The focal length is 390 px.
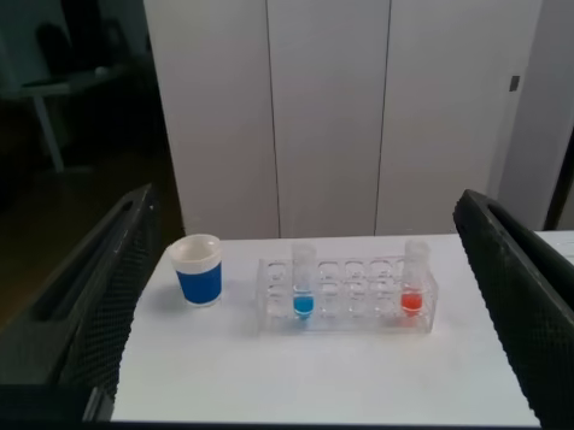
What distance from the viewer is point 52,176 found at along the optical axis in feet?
10.908

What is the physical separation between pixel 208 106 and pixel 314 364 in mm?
1009

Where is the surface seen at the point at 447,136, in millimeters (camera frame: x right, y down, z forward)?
(522, -255, 1284)

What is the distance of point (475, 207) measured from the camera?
0.363 feet

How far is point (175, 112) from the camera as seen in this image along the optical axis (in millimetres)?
1232

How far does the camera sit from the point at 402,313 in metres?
0.539

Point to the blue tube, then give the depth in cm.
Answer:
(303,292), 52.7 cm

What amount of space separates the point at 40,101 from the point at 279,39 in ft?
9.582

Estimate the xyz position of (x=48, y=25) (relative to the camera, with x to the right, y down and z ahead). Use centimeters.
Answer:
(-207.6, -165.2, 327.6)

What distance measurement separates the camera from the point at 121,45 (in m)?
3.413

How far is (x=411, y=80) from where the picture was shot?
1297mm

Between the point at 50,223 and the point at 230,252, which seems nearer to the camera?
the point at 230,252

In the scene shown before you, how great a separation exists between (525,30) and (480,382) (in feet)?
3.229

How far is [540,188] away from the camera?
1.403 meters

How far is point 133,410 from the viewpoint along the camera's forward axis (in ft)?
1.448

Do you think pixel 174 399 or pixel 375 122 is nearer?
pixel 174 399

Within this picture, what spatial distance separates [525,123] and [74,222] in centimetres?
259.0

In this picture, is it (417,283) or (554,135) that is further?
(554,135)
